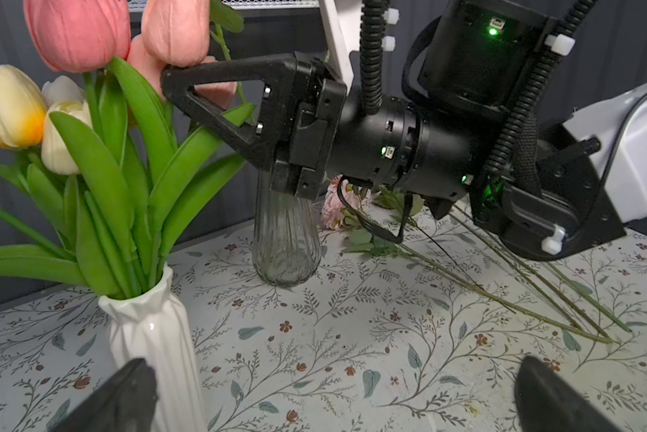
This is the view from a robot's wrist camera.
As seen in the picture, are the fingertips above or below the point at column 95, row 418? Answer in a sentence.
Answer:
The fingertips appear above the point at column 95, row 418 in the picture.
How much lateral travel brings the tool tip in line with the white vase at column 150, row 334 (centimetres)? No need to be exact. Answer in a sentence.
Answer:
The left/right gap between the gripper fingers and the white vase at column 150, row 334 measures 14 centimetres to the left.
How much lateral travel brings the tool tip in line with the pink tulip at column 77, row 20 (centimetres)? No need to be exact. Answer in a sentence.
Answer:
The left/right gap between the gripper fingers and the pink tulip at column 77, row 20 measures 13 centimetres to the left.
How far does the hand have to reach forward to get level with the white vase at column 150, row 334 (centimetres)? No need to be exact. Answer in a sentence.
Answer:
Along the gripper's pointing direction, the white vase at column 150, row 334 lies ahead of the fingertips by 13 centimetres.
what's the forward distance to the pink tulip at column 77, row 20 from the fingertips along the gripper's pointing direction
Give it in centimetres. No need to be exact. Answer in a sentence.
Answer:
Counting only the direction the gripper points, the pink tulip at column 77, row 20 is ahead of the jaw tips by 14 centimetres.
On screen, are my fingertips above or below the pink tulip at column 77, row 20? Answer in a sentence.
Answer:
In the photo, the fingertips are below the pink tulip at column 77, row 20.
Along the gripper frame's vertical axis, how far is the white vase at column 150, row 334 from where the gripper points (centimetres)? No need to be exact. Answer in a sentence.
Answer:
In the end effector's frame, the vertical correction needed to align with the white vase at column 150, row 334 is 14 centimetres down.
